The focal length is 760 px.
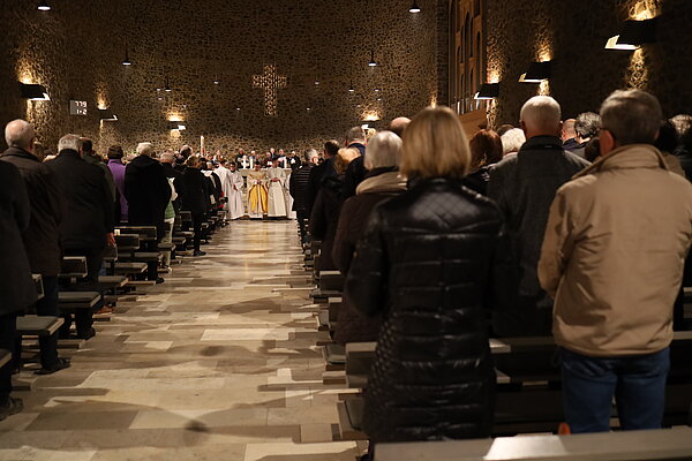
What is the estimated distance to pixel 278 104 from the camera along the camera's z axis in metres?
25.0

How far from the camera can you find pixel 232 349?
5.58m

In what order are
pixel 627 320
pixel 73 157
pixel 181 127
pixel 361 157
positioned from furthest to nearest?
pixel 181 127 > pixel 73 157 > pixel 361 157 > pixel 627 320

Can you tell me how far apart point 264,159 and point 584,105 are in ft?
49.4

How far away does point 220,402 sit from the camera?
4297mm

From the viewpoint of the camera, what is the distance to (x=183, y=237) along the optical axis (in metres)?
10.8

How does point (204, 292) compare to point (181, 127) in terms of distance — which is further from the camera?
point (181, 127)

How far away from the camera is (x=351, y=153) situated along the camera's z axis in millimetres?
5176

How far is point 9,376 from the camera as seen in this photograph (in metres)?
4.13

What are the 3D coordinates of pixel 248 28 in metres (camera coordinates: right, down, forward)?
(-3.16, -6.57, 24.77)

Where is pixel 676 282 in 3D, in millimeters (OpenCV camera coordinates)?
(936, 149, 2162)

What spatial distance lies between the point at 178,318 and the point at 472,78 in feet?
38.0

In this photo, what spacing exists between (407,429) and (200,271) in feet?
26.1

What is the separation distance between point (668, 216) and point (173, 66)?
23.7 metres

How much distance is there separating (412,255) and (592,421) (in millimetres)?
736

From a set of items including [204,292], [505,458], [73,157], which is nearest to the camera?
[505,458]

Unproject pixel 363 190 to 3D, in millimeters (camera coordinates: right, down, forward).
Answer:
(69, -153, 2941)

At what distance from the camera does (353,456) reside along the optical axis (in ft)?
11.4

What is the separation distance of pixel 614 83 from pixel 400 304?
6.95m

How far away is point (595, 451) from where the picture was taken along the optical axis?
1774 millimetres

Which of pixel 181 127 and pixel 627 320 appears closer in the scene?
pixel 627 320

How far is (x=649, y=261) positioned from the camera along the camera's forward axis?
83.3 inches

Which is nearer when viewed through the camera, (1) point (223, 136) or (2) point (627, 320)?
(2) point (627, 320)
